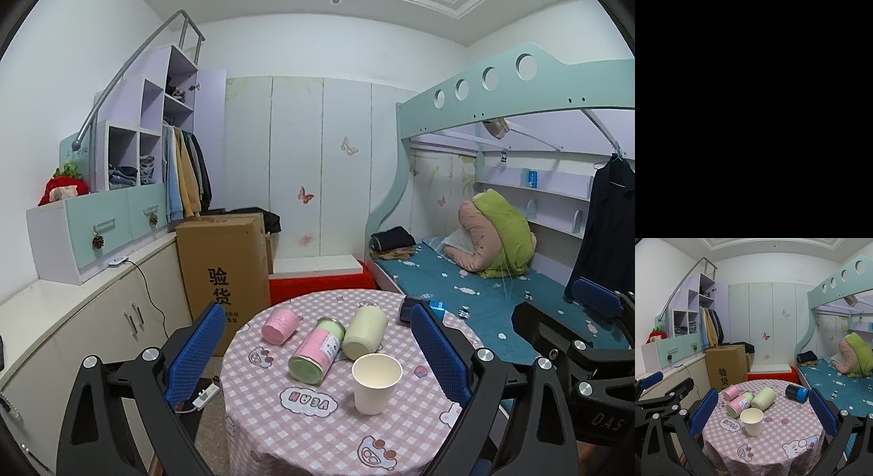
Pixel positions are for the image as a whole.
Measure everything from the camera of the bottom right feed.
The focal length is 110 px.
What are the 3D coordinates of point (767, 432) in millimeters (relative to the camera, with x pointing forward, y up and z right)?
(343, -275, 44)

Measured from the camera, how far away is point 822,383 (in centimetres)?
111.9

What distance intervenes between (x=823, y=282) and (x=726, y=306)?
156.0 cm

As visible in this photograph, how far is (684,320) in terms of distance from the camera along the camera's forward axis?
44.43 inches

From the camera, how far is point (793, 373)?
164.0 centimetres

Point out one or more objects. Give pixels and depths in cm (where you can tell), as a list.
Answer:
- cardboard box (726,366): 132.2 cm
- pink checked cloth (781,435): 31.7 cm
- white paper cup (752,421)
- pink cup (731,393): 55.3 cm
- pale green cup (763,398): 45.8 cm
- pink-and-green can (740,403): 44.2 cm

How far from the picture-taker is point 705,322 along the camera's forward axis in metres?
1.42

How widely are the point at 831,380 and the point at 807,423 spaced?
1.06 m

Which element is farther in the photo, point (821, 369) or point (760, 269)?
point (760, 269)

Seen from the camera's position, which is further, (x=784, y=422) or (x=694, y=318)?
(x=694, y=318)

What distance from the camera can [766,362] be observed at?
79.54 inches

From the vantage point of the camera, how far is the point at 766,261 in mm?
1536

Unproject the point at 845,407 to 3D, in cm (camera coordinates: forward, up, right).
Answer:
(64.8, -43.4, 76.7)

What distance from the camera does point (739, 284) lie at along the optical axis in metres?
1.71

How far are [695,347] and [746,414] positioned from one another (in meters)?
1.20

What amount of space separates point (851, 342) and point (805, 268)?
1565mm

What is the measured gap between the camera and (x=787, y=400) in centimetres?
52.2

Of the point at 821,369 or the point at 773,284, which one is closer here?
the point at 821,369
